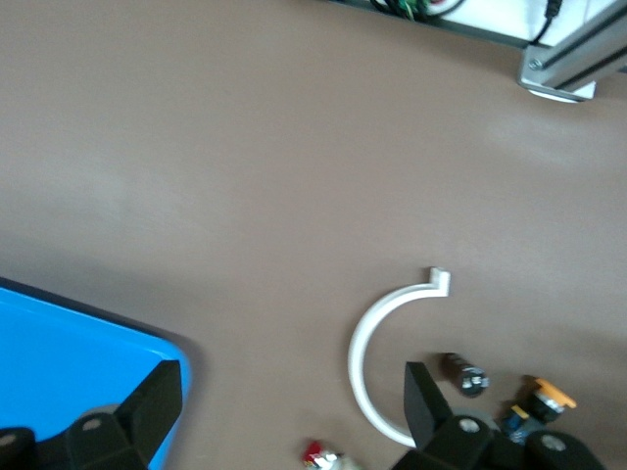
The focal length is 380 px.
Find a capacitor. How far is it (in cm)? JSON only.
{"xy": [468, 377], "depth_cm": 34.5}
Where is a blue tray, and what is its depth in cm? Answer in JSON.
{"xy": [72, 362], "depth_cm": 37.5}
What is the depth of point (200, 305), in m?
0.383
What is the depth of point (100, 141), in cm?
37.9
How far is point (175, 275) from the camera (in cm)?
38.2
